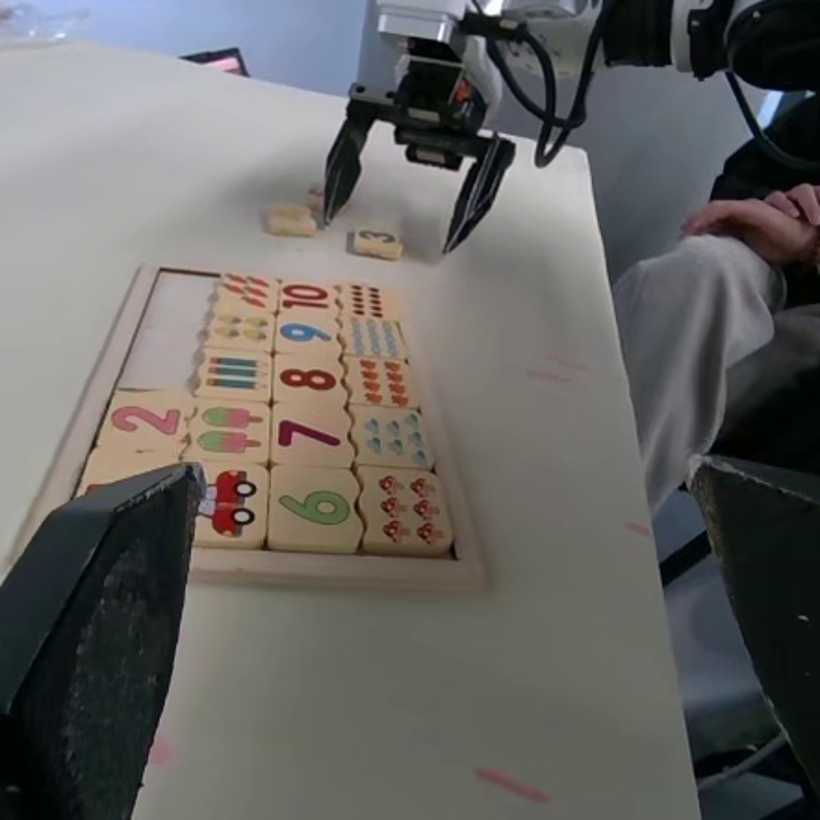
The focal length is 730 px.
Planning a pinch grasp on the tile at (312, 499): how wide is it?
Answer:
2.6cm
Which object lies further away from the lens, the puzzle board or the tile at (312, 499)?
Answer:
The puzzle board
